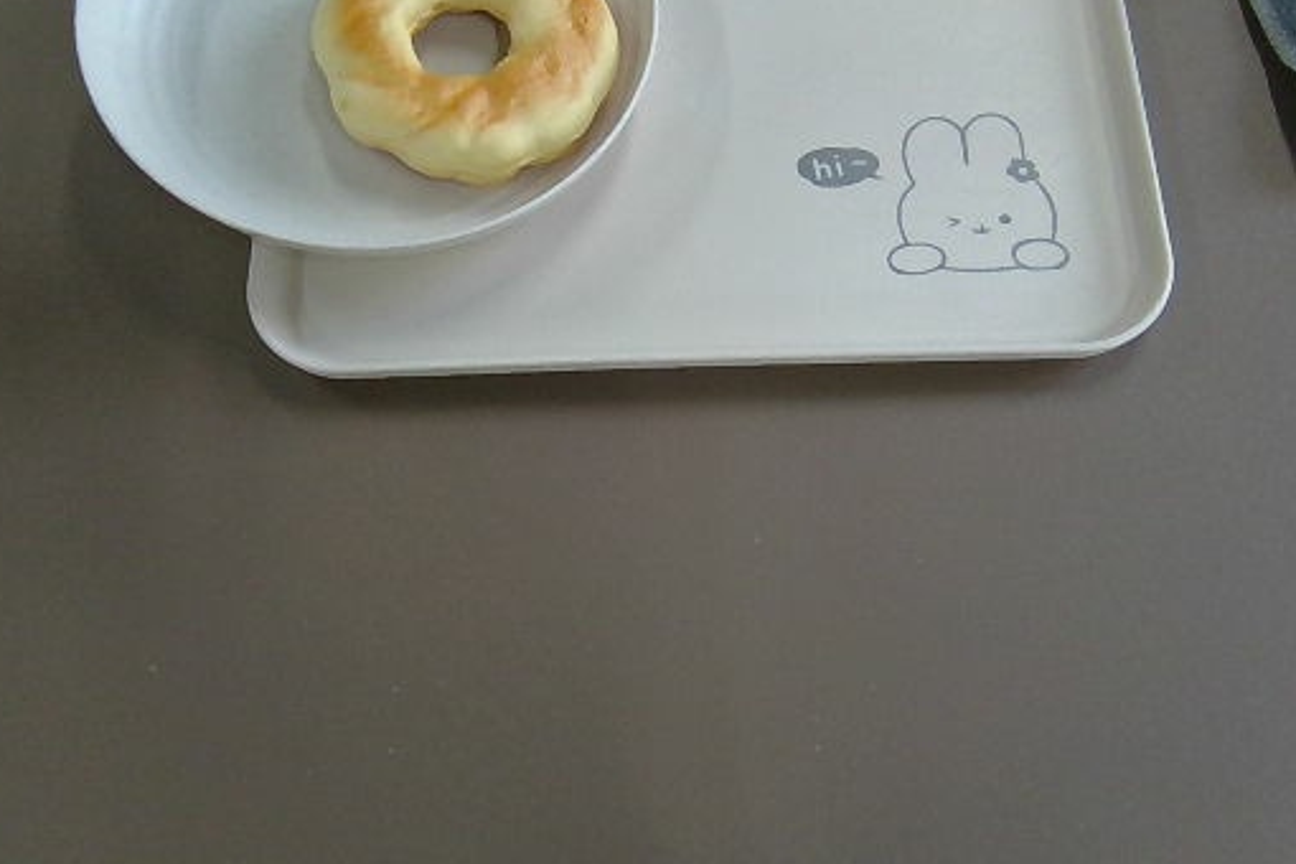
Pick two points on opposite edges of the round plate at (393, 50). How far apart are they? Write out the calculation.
True span ~ 19.3 cm
Endpoints: (80, 50), (651, 50)
Span in pixels = 651 - 80 = 571 px
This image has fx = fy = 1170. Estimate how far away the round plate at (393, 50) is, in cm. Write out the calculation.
Depth = focal length * true span / span in pixels = 1170 * 19.3 / 571 = 39.5 cm
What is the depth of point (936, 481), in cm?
37.4
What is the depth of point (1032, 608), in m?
0.359
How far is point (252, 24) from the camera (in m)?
0.430
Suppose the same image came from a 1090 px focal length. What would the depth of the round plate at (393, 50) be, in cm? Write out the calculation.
Depth = focal length * true span / span in pixels = 1090 * 19.3 / 571 = 36.8 cm
